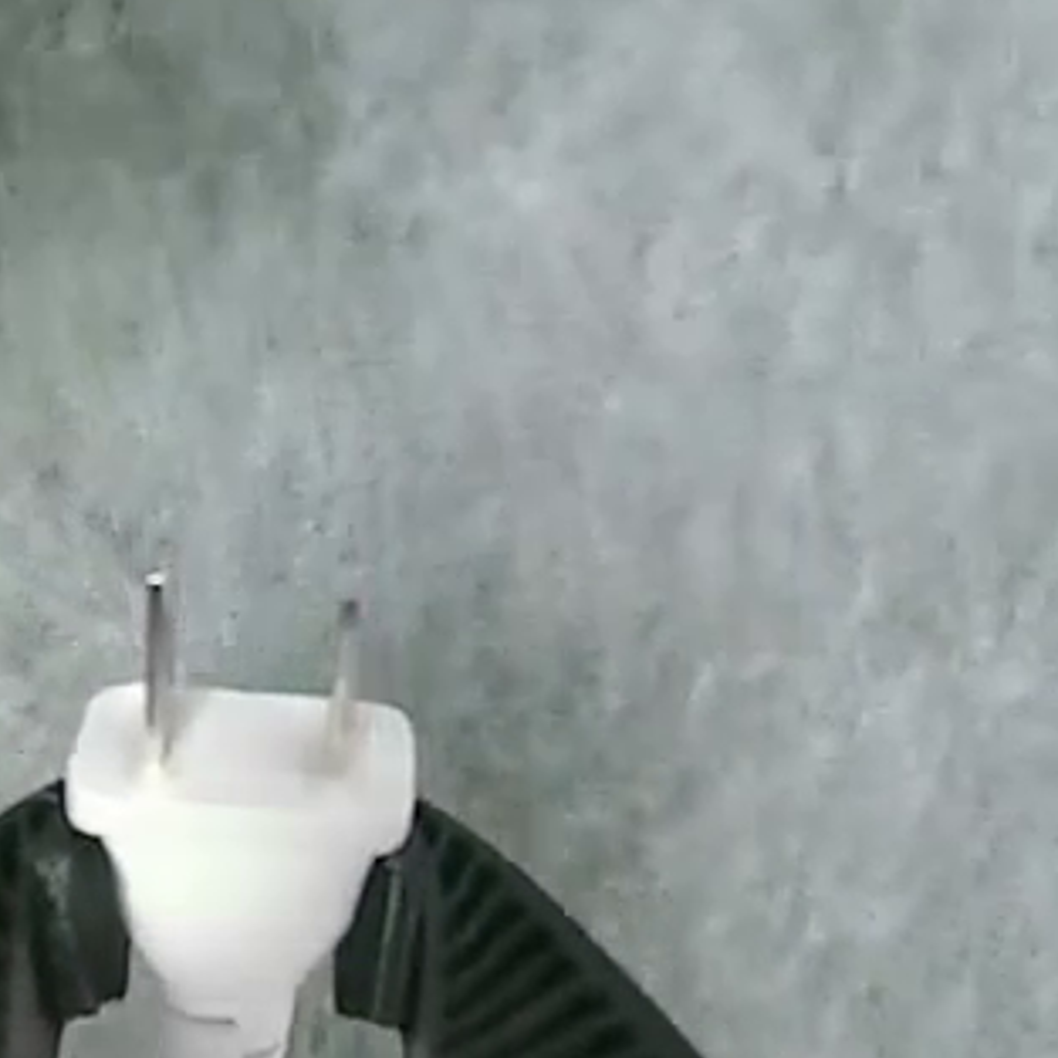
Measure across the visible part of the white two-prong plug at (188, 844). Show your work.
Actual size ~ 2.3 cm
Edge pixels: (64, 785), (348, 920)
Apparent size = sqrt((348 - 64)**2 + (920 - 785)**2) = 314 px
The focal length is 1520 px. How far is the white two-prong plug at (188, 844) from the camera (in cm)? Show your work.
Depth = focal length * actual size / apparent size = 1520 * 2.3 / 314 = 11.1 cm
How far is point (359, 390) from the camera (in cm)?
20.5
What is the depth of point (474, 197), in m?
0.205
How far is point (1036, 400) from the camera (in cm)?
24.8
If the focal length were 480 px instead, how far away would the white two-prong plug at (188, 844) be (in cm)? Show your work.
Depth = focal length * actual size / apparent size = 480 * 2.3 / 314 = 3.5 cm
